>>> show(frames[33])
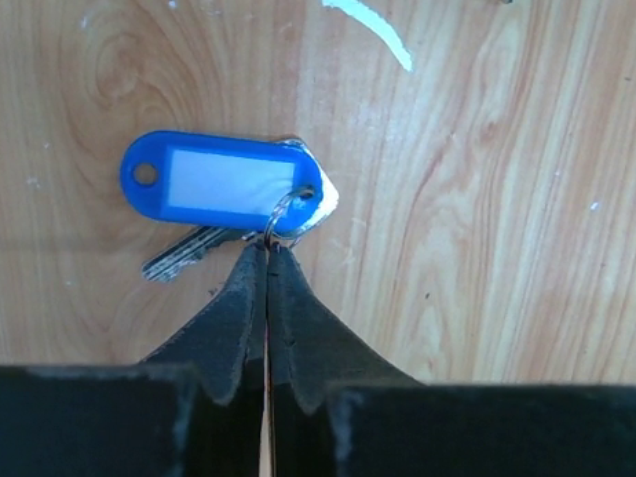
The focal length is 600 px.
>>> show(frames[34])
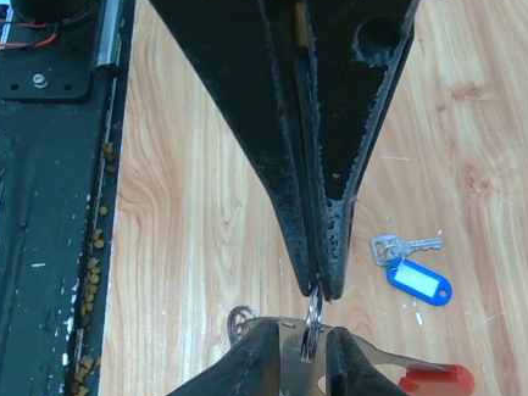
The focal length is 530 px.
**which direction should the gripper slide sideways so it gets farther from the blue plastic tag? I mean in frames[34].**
left

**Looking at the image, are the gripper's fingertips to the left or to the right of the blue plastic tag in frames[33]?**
right

